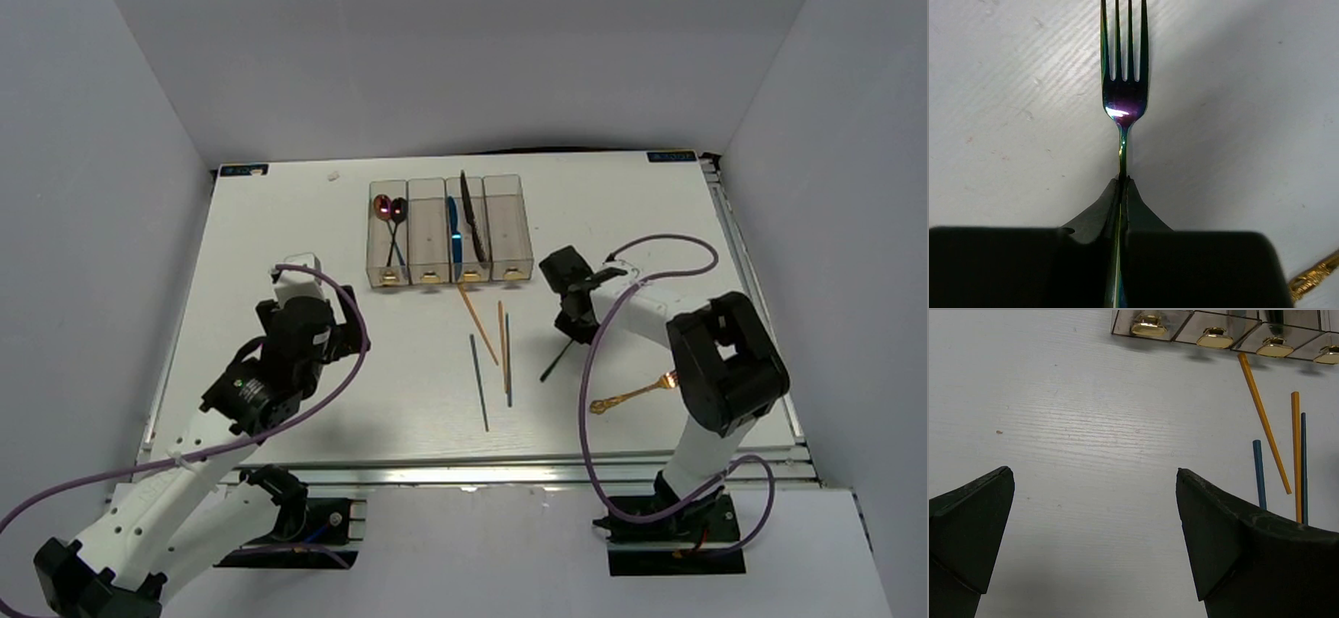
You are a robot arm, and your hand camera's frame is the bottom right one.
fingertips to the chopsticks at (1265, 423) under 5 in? no
